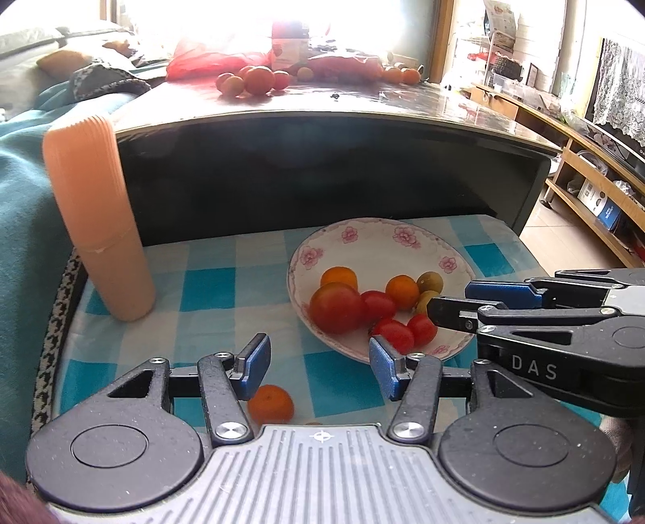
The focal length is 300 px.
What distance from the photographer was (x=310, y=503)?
0.039m

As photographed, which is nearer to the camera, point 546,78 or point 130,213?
point 130,213

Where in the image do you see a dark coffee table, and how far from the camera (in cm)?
(322, 133), 27.7 cm

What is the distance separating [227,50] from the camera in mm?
515

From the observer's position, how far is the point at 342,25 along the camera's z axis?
7.061 ft

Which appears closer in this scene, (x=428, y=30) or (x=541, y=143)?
(x=541, y=143)

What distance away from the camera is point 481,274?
0.323 meters

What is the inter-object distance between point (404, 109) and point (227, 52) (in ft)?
1.593

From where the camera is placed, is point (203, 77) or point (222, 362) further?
point (203, 77)

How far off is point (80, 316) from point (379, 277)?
0.317 meters

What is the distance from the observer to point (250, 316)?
0.883 ft

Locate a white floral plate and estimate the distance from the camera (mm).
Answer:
(363,238), 328 mm

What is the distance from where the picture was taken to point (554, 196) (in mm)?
1112

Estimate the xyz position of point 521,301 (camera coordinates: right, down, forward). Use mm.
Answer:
(120, 17, 151)

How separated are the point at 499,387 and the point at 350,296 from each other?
0.505 ft

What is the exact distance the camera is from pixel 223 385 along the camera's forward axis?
81 mm

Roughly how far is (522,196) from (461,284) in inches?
10.20

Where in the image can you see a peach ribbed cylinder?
(96, 217)

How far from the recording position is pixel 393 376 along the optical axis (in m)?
0.103

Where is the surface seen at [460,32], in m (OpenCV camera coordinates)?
(1.031, -1.774, 1.518)

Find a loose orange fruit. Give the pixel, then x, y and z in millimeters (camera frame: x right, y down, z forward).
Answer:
[271,404], at (-34, 91, 190)
